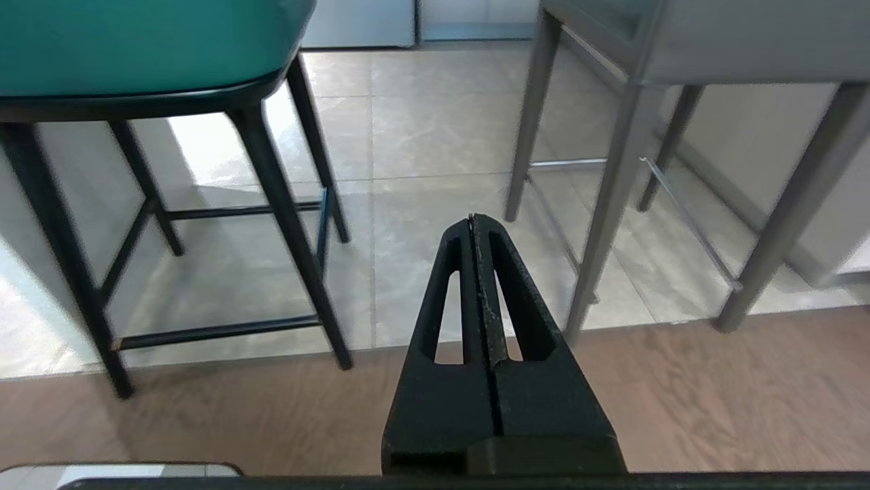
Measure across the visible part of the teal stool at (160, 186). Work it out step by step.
Physical size ~ 49.7 cm
Edges: (30, 204), (328, 164)
Size in pixels = sqrt((328 - 30)**2 + (204 - 164)**2) = 301 px
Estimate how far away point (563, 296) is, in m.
1.019
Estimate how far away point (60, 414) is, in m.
0.781
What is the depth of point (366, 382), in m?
0.844
